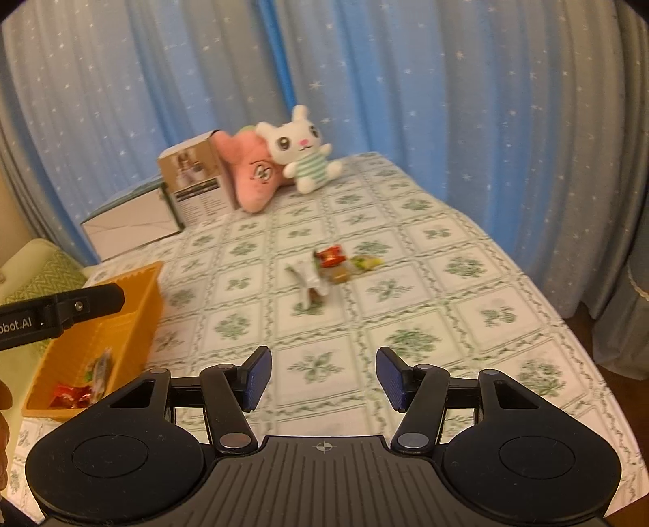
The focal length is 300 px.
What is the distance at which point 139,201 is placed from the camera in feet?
1.945

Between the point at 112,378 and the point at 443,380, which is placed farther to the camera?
the point at 112,378

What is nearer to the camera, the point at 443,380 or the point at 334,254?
the point at 443,380

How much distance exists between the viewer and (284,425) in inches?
10.05

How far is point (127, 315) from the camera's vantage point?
447 millimetres

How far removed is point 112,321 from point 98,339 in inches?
1.71

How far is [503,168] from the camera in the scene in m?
0.783

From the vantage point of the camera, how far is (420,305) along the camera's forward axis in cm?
33.0

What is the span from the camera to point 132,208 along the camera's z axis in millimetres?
599

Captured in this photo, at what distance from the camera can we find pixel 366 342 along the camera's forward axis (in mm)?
310

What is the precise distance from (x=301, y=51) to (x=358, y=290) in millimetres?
645

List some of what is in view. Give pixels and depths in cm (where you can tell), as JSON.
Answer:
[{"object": "tray", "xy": [134, 292], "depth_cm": 43.6}, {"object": "red wrapped snack", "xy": [71, 395]}, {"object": "green cushion", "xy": [45, 271]}]

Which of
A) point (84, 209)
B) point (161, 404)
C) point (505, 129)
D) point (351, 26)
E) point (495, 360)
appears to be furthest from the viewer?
point (84, 209)

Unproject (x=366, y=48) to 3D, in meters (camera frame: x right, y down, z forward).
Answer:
(0.118, -0.624, 0.633)

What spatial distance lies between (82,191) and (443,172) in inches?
57.56

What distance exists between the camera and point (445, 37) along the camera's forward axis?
0.568 metres

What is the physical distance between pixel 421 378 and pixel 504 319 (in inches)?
9.80

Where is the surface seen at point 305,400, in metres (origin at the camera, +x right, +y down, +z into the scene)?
(-0.016, 0.113, 0.272)
